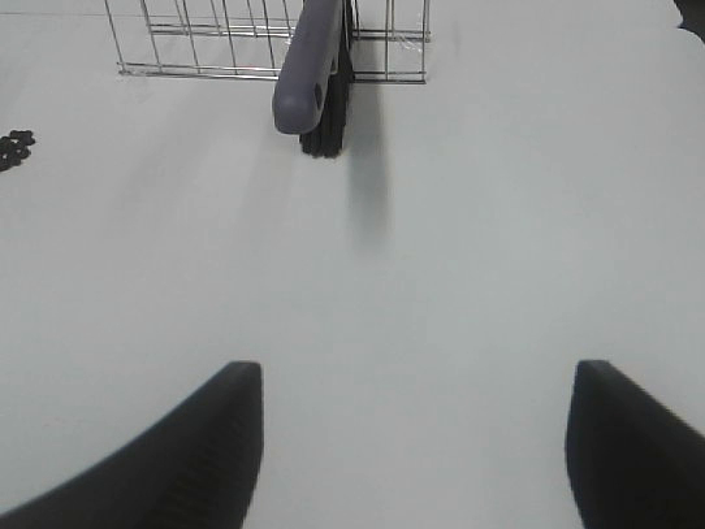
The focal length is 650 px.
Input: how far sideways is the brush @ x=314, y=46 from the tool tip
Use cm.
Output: Probably 6.2 centimetres left.
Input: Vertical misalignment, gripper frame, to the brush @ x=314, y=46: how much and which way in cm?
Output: Offset is 3.6 centimetres up.
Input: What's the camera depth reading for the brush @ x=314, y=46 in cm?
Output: 44.1 centimetres from the camera.
